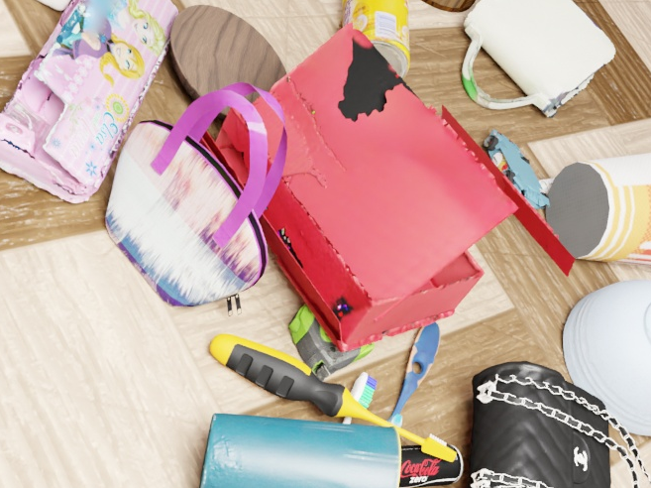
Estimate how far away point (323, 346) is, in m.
0.69
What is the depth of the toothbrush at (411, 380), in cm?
73.4
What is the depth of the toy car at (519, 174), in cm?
92.2
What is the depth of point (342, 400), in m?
0.65
